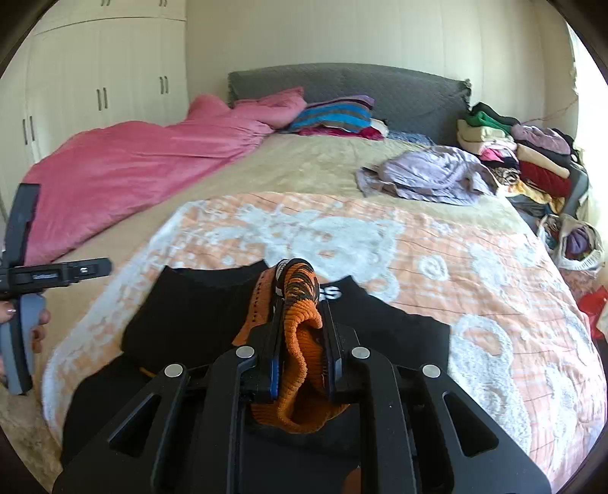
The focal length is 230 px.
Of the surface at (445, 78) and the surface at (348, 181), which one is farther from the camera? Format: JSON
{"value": "surface at (445, 78)"}
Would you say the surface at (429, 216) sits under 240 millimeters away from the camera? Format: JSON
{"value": false}
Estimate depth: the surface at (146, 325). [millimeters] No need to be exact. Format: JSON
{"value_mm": 244}
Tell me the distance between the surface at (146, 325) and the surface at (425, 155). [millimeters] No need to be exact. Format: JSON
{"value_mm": 844}
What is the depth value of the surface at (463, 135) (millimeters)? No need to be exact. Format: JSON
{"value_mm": 1293}
